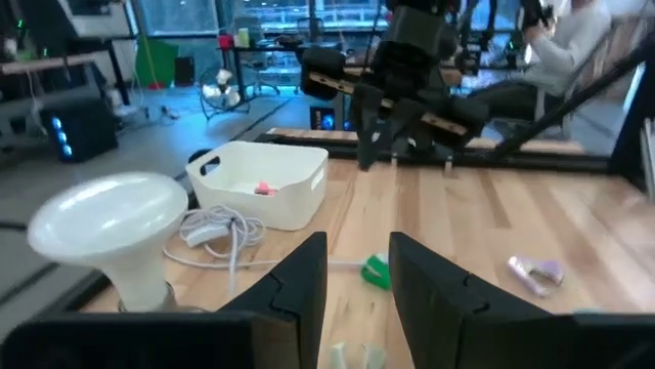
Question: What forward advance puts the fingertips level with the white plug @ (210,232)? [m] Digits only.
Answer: 0.298

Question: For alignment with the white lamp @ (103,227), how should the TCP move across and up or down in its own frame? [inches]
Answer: left 5.9, down 1.4

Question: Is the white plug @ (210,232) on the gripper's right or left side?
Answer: left

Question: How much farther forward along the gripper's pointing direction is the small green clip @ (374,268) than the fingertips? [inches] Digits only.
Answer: 9.1

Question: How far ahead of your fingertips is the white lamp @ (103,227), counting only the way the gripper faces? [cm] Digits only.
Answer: 8.5

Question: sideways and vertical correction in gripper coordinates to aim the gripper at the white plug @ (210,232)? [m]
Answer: left 0.170, down 0.150

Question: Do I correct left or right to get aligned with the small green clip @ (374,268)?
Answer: right

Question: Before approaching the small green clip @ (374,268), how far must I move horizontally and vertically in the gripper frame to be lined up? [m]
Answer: right 0.040, down 0.161

